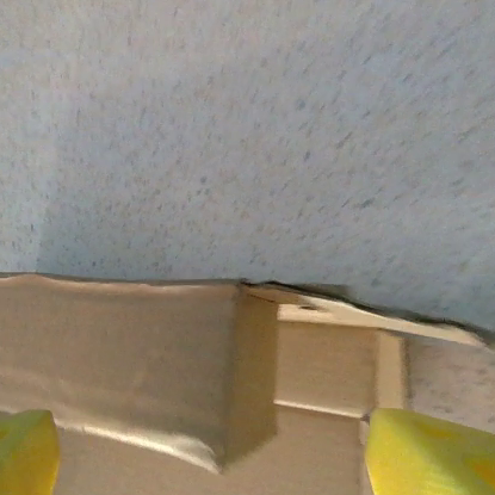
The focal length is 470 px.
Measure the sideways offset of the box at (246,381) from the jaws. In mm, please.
right: 10 millimetres
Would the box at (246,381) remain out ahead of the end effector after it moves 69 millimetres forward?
no
